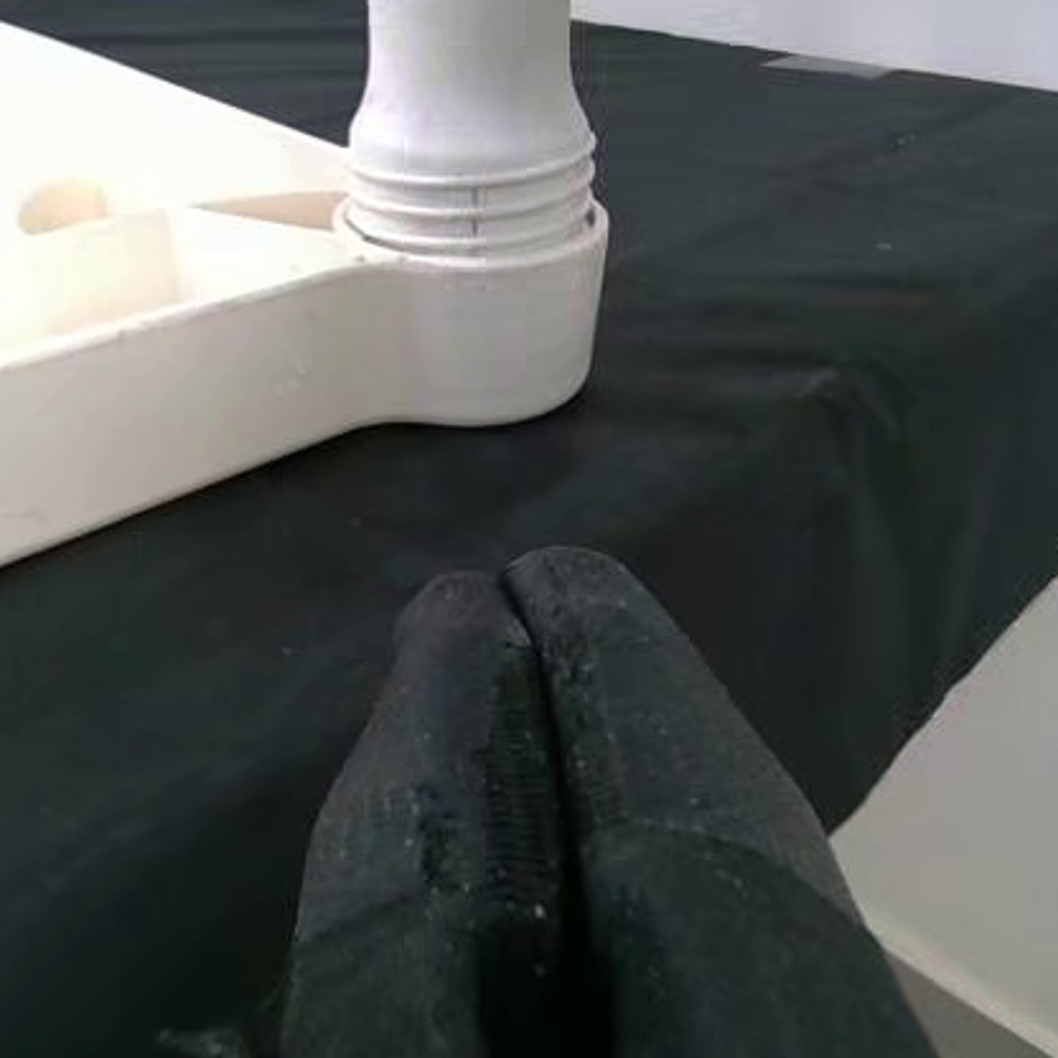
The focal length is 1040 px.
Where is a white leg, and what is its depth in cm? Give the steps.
Location: (471, 143)
Opposite edges: (370, 69), (568, 69)
Apparent size = 568 - 370 = 198 px
Real size ≈ 3.9 cm
Distance = focal length * real size / apparent size = 1040 * 3.9 / 198 = 20.5 cm
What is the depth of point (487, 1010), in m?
0.055
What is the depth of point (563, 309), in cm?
21.7
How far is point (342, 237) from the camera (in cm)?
21.3
